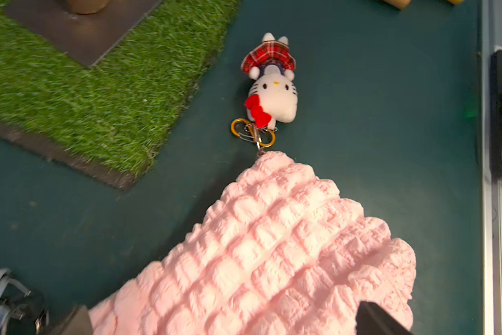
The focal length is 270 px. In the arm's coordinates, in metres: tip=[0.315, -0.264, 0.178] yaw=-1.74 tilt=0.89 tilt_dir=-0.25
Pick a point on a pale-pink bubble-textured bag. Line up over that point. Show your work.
Pale-pink bubble-textured bag: at (260, 269)
Where the gripper would land: (209, 289)
Error right in the image ≈ 0.038 m
Error up in the image ≈ 0.013 m
Image right, in the arm's axes = (cos(yaw), sin(yaw)) = (cos(-1.74), sin(-1.74)) = (-0.168, -0.986)
Image up, in the arm's axes = (-sin(yaw), cos(yaw)) = (0.986, -0.168)
Move = error right × image right + error up × image up = 0.038 × (-0.168, -0.986) + 0.013 × (0.986, -0.168) = (0.006, -0.040) m
Target = tip + move = (0.315, -0.264) + (0.006, -0.040) = (0.321, -0.304) m
Length of the move = √(0.006² + (-0.040)²) = 0.040 m
Lined up to begin with (within 0.02 m)? 0.040 ≥ 0.02, so no
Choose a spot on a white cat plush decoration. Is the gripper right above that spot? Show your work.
White cat plush decoration: at (272, 91)
Where the gripper would land: (209, 289)
Error right in the image ≈ 0.067 m
Error up in the image ≈ 0.180 m
Image right, in the arm's axes = (cos(yaw), sin(yaw)) = (cos(-1.74), sin(-1.74)) = (-0.168, -0.986)
Image up, in the arm's axes = (-sin(yaw), cos(yaw)) = (0.986, -0.168)
Move = error right × image right + error up × image up = 0.067 × (-0.168, -0.986) + 0.180 × (0.986, -0.168) = (0.166, -0.096) m
Target = tip + move = (0.315, -0.264) + (0.166, -0.096) = (0.481, -0.360) m
Length of the move = √(0.166² + (-0.096)²) = 0.192 m
Lined up (within 0.02 m)? 0.192 ≥ 0.02, so no
